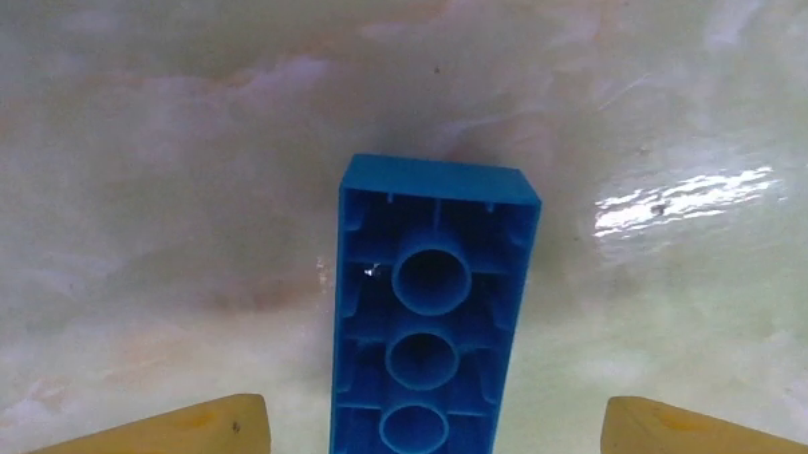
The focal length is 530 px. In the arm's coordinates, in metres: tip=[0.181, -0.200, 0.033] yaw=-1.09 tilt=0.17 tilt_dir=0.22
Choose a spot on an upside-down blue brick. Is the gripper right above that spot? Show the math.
Upside-down blue brick: at (430, 332)
Spot straight below the gripper: (434, 380)
Error right in the image ≈ -0.001 m
Error up in the image ≈ 0.012 m
Image right, in the arm's axes = (cos(yaw), sin(yaw)) = (cos(-1.09), sin(-1.09)) = (0.462, -0.887)
Image up, in the arm's axes = (-sin(yaw), cos(yaw)) = (0.887, 0.462)
Move = error right × image right + error up × image up = -0.001 × (0.462, -0.887) + 0.012 × (0.887, 0.462) = (0.010, 0.006) m
Goal = tip + move = (0.181, -0.200) + (0.010, 0.006) = (0.191, -0.194) m
Distance to move = √(0.010² + 0.006²) = 0.012 m
Lined up (within 0.02 m)? 0.012 < 0.02, so yes
